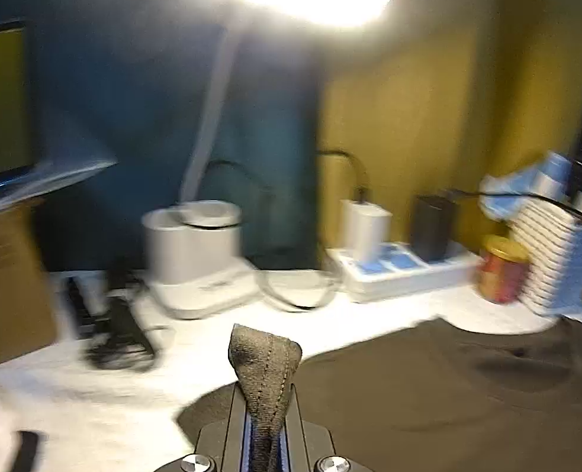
When the surface at x=482, y=122 and the surface at x=63, y=309 are compared by camera distance, the farther is the surface at x=482, y=122.
Along the camera's viewing axis, the white power strip at x=404, y=272 is 36.2 cm out.
A string stretched from the white power strip at x=404, y=272 to the surface at x=25, y=165 would measure 35.0 cm.
The camera sees the surface at x=179, y=3 at a depth of 26.1 cm.
The depth of the surface at x=63, y=154 exceeds that of the surface at x=82, y=469 by 6.5 cm.
